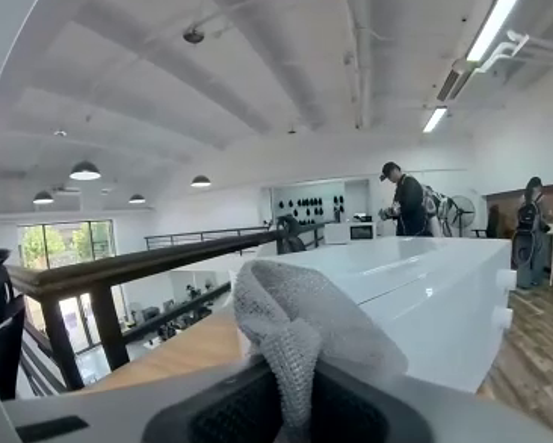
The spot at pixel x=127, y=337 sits 24 inches from the camera.
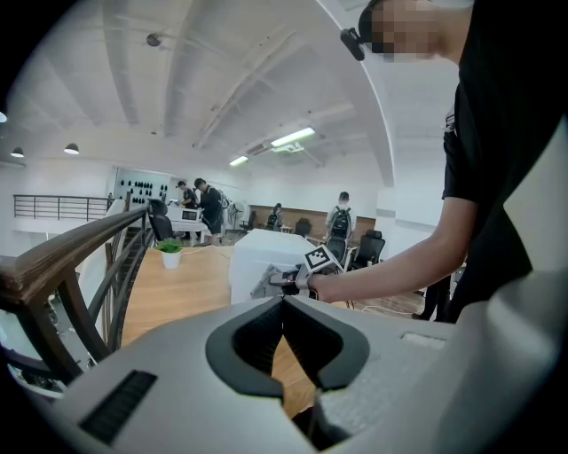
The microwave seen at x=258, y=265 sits 16 inches from the camera.
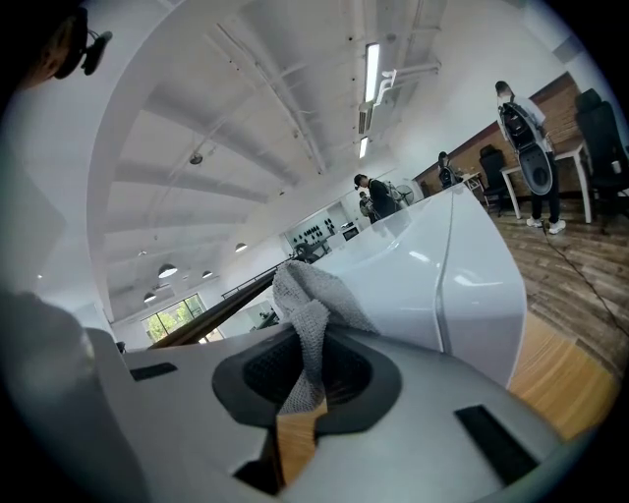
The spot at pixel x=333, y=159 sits 204 inches from the camera.
